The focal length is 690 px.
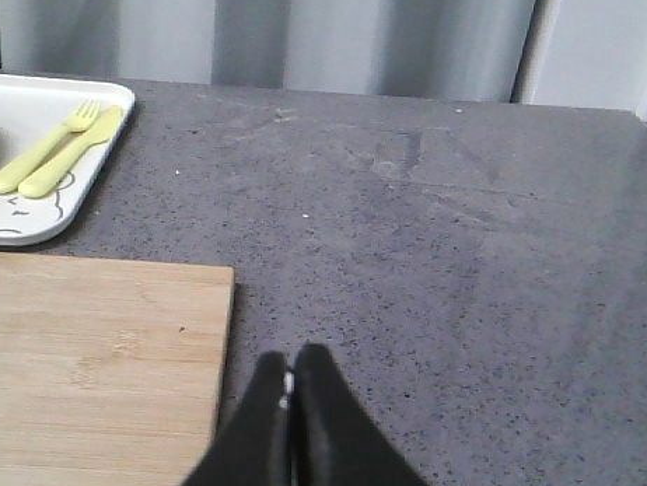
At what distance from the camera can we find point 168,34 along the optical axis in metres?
0.722

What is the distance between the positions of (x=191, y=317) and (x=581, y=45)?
52.2 cm

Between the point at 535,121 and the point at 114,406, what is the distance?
0.528 meters

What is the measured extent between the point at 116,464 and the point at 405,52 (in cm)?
54.9

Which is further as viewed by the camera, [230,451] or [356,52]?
[356,52]

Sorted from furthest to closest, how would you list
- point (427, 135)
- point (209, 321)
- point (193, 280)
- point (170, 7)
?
point (170, 7), point (427, 135), point (193, 280), point (209, 321)

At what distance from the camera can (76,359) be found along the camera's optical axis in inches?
13.97

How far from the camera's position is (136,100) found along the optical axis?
66.2cm

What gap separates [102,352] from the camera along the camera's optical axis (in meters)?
0.360

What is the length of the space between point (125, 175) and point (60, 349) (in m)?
0.214

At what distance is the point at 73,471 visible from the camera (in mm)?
301

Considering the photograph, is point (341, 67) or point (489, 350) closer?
point (489, 350)

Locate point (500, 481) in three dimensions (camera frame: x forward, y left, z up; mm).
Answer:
(343, -84, -114)

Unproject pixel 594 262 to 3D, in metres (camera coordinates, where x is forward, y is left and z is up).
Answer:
(0.506, -0.192, -0.013)

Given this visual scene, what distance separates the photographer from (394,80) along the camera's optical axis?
29.33 inches

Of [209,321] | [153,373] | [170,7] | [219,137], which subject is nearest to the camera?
[153,373]

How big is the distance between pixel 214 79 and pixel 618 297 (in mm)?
466

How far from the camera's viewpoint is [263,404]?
0.093m

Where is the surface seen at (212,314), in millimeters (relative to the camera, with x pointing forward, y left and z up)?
(393, 64, -41)

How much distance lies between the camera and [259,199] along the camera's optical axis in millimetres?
533

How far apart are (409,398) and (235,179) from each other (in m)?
0.251

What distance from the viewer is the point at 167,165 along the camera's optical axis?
1.844ft
